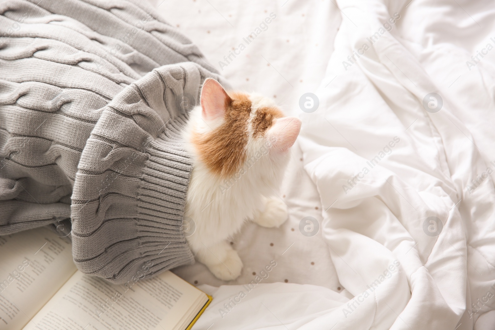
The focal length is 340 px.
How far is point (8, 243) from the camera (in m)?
0.426
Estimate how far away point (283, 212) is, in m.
0.473
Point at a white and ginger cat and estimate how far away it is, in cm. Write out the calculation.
Pixel: (234, 171)
Opposite edges: (220, 278), (245, 94)
Size in the image = sqrt((245 - 220)^2 + (278 - 94)^2) = 186 px
Real size ≈ 19.0 cm
Depth = focal length * real size / size in the image = 340 * 19.0 / 186 = 34.7 cm
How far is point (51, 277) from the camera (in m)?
0.420
